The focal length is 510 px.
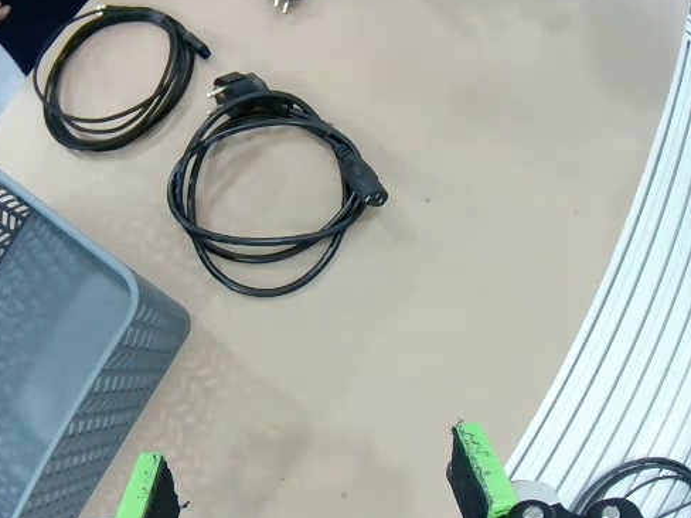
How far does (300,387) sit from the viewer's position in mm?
386

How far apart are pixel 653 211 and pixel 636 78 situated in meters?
0.144

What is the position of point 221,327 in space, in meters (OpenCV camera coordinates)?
(-0.098, 0.054, 0.395)

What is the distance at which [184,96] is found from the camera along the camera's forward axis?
0.442m

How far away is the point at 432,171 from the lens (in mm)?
426

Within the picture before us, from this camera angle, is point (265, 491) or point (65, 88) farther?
point (65, 88)

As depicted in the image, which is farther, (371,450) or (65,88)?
(65,88)

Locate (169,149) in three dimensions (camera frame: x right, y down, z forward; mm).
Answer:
(-154, -99, 430)

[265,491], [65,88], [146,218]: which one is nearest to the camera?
[265,491]

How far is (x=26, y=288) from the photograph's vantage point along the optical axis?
0.403m

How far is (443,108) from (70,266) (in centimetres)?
36.0

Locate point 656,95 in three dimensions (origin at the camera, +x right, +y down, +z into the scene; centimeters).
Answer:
(32.6, -17.4, 45.1)

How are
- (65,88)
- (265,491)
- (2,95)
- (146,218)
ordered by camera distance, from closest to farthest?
(265,491) < (146,218) < (65,88) < (2,95)

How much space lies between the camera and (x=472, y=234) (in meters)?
0.414

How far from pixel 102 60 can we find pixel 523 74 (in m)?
0.413

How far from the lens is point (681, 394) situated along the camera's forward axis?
407 millimetres

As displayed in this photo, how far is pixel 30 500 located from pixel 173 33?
414mm

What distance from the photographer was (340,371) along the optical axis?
38.9cm

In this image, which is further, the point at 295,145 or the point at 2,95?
the point at 2,95

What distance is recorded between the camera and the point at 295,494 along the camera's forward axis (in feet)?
1.207

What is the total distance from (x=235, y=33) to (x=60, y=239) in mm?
256

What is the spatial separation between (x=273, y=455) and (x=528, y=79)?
0.404 metres

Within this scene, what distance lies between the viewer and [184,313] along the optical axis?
1.270 ft
